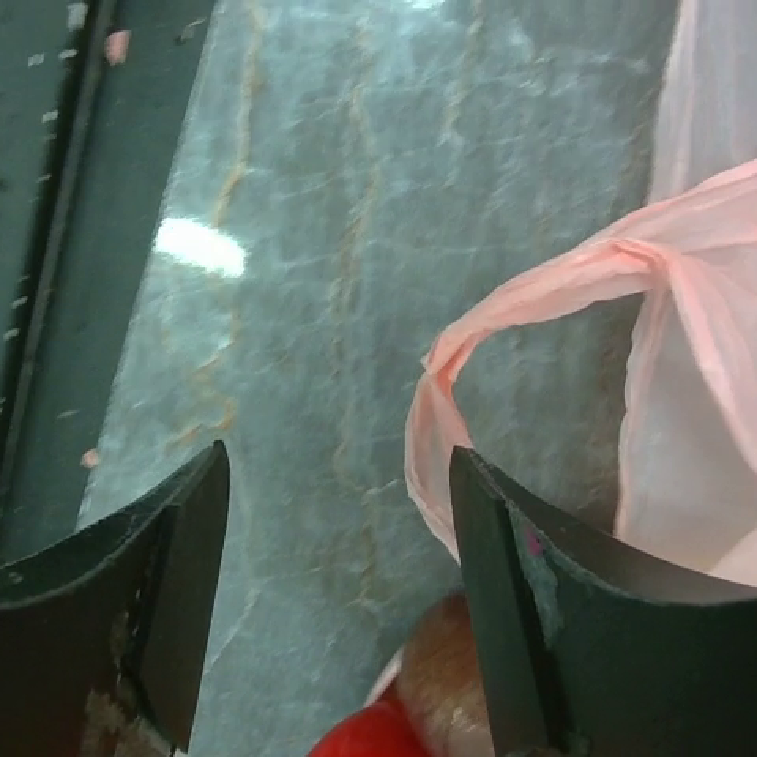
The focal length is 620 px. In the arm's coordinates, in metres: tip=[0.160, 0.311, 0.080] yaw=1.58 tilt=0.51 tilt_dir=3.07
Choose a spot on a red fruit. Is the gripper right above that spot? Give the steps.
Red fruit: pixel (379, 732)
Spot straight below the gripper: (331, 368)
Offset right in the image ≈ 0.013 m
Offset up in the image ≈ -0.112 m
Image right, in the arm's axes = (cos(yaw), sin(yaw)) = (cos(1.58), sin(1.58)) = (-0.009, 1.000)
Image up, in the arm's axes = (-sin(yaw), cos(yaw)) = (-1.000, -0.009)
Move = offset right × image right + offset up × image up = 0.013 × (-0.009, 1.000) + (-0.112) × (-1.000, -0.009) = (0.112, 0.014) m
Goal = tip + move = (0.160, 0.311) + (0.112, 0.014) = (0.272, 0.325) m
Length of the move = √(0.112² + 0.014²) = 0.113 m
Lined up (within 0.02 m)? 0.113 ≥ 0.02, so no
